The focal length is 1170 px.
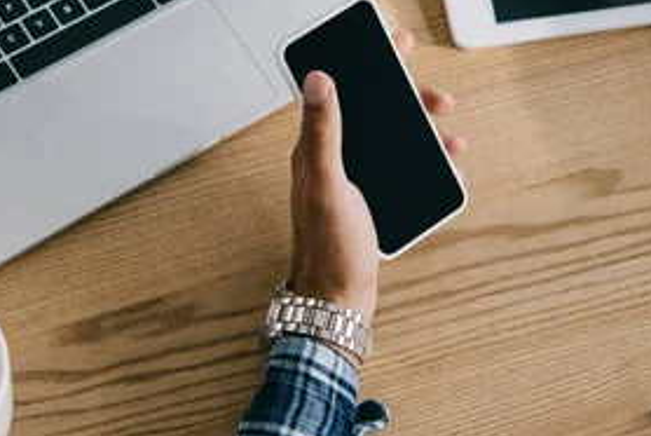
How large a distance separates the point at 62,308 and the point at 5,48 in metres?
0.18

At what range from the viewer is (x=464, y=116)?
846 mm

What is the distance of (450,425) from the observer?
2.54ft

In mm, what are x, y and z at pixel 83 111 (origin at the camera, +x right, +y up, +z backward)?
(-165, 73, -798)

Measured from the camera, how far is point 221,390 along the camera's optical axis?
0.78 m

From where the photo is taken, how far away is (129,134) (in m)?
0.80

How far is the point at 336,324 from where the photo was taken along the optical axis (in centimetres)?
75

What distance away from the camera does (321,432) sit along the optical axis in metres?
0.74

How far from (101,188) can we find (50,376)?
0.41 ft

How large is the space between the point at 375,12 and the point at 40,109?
235 mm

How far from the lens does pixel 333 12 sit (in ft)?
2.57

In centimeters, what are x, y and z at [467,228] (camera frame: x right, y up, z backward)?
(10, -1, -82)

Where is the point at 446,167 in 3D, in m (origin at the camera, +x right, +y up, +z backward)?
(0.08, 0.03, -0.80)

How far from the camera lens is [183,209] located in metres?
0.81

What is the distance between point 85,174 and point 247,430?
0.20 m

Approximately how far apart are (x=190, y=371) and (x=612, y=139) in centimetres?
34

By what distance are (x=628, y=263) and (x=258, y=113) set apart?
28cm

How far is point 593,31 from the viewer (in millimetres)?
865
